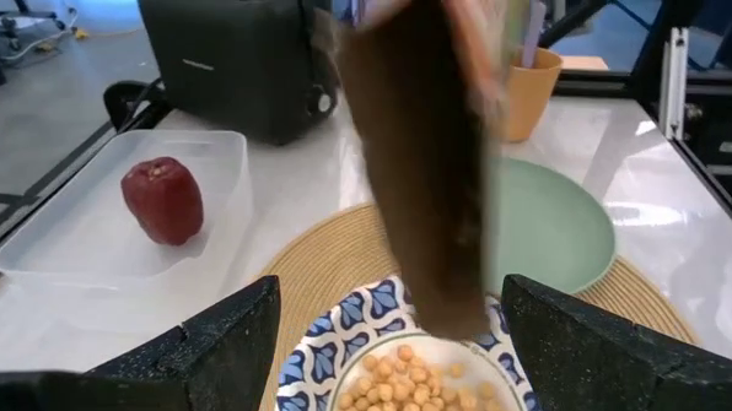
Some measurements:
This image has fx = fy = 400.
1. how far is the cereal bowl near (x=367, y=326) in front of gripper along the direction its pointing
158 millimetres or so.
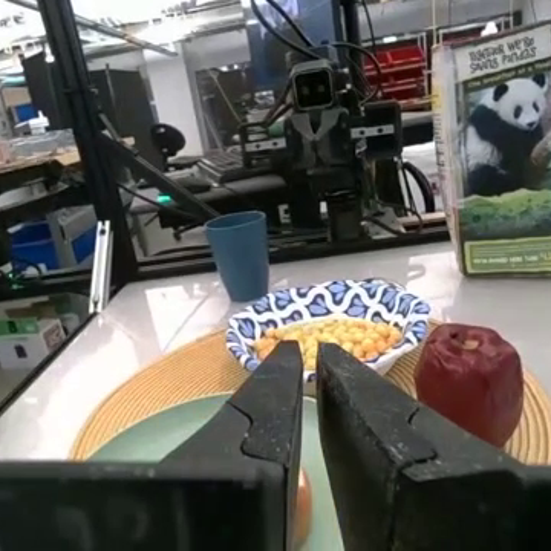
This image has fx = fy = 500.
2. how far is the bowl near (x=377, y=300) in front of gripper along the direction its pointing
354 millimetres or so.
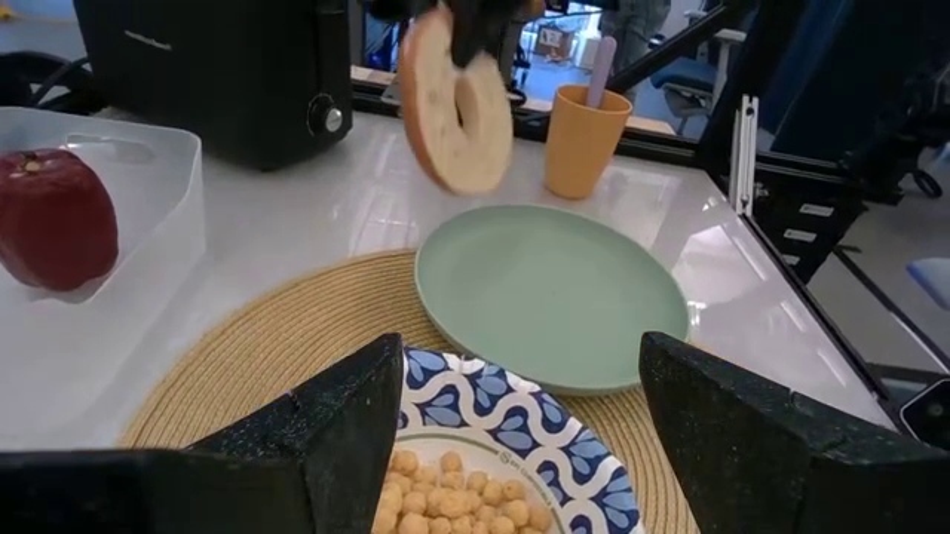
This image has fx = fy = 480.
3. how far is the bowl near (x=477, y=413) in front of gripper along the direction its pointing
114 millimetres or so.
